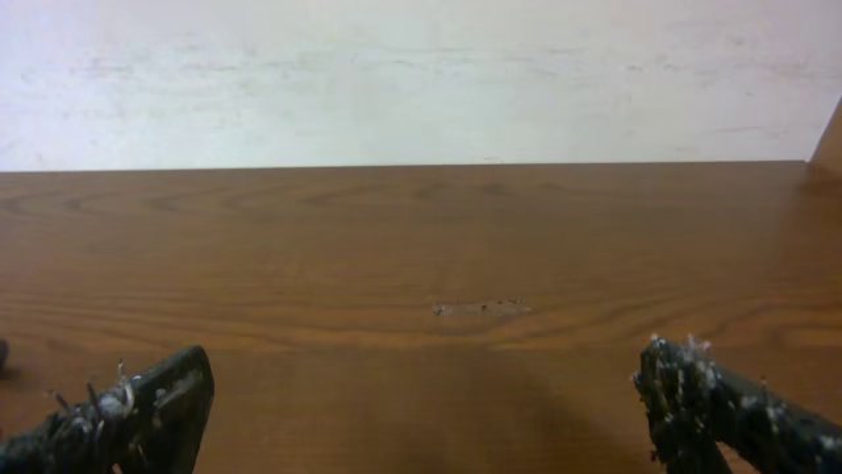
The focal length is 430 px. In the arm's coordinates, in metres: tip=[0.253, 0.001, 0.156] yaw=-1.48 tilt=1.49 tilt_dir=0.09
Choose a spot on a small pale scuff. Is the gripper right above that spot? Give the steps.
Small pale scuff: at (480, 310)
Going straight down, the gripper lands: below the picture
Error right in the picture ≈ 0.045 m
Error up in the picture ≈ 0.212 m
Picture right, in the arm's axes = (cos(yaw), sin(yaw)) = (cos(-1.48), sin(-1.48)) = (0.091, -0.996)
Picture up, in the arm's axes = (-sin(yaw), cos(yaw)) = (0.996, 0.091)
Move = error right * picture right + error up * picture up = 0.045 * (0.091, -0.996) + 0.212 * (0.996, 0.091) = (0.215, -0.026) m
New position = tip + move = (0.253, 0.001) + (0.215, -0.026) = (0.468, -0.025) m
Length of the move = sqrt(0.215^2 + (-0.026)^2) = 0.217 m
Lined up (within 0.02 m)? 0.217 >= 0.02, so no
